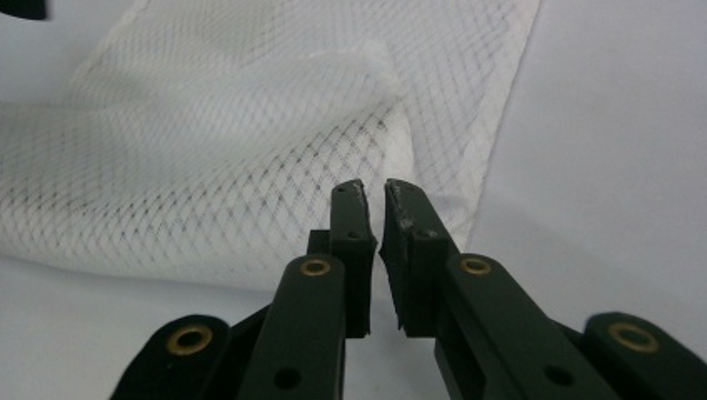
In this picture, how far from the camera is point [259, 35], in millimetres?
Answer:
226mm
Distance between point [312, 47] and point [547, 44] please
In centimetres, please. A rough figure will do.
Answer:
12cm
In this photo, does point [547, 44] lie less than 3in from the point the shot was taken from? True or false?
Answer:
false
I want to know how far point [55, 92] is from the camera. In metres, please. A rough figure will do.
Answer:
0.26m
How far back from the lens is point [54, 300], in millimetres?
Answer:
177mm
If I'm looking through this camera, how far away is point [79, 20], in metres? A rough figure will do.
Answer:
0.30m
